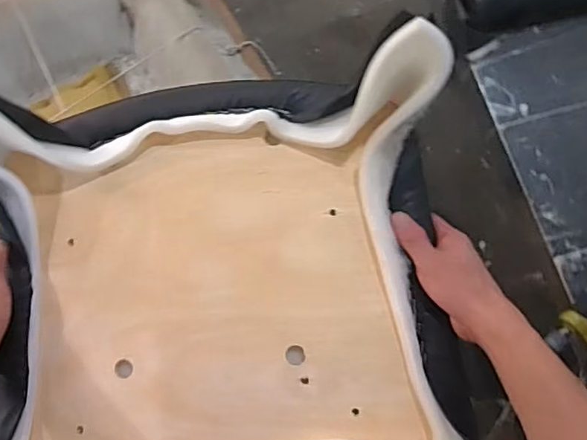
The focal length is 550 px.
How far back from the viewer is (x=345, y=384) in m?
0.515

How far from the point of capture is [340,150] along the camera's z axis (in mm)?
573

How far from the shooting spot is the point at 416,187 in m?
0.566

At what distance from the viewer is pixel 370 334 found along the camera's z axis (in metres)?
0.524

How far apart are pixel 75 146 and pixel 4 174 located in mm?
76

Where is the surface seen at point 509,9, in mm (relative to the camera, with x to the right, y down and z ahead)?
(344, -342, 1008)

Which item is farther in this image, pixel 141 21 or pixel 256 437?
pixel 141 21

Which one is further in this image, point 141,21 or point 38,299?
point 141,21

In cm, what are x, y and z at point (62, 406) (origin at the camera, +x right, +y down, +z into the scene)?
(-23.1, 18.7, 50.4)

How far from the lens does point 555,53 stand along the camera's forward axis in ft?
3.400

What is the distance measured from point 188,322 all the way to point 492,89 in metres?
0.729

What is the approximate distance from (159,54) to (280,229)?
0.288 meters

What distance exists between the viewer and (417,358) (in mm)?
515

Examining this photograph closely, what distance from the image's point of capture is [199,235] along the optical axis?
531 millimetres

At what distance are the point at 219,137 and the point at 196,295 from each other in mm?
162

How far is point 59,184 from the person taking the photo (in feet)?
1.800

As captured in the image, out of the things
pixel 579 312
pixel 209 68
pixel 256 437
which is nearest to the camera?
pixel 256 437

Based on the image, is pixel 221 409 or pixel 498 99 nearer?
pixel 221 409

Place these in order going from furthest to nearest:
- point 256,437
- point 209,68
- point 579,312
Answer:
point 579,312 → point 209,68 → point 256,437

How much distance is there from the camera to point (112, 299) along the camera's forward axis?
1.720ft

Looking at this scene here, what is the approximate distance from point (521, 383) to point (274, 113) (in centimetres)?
32.5

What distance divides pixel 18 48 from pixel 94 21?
0.100m

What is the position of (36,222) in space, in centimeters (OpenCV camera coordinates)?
(-26.7, 0.2, 53.5)
